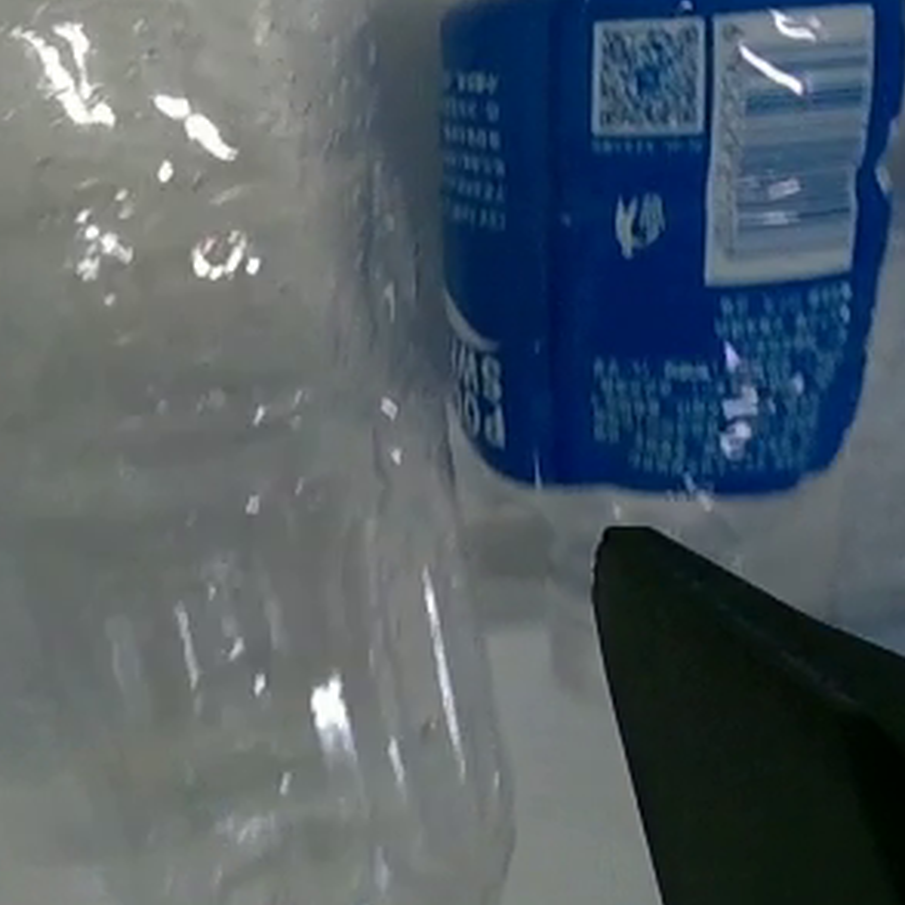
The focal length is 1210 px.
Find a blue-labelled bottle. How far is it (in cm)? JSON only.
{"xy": [672, 127], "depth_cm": 14.8}
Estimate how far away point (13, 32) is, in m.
0.172
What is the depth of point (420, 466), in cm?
20.9
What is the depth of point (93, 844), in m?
0.209
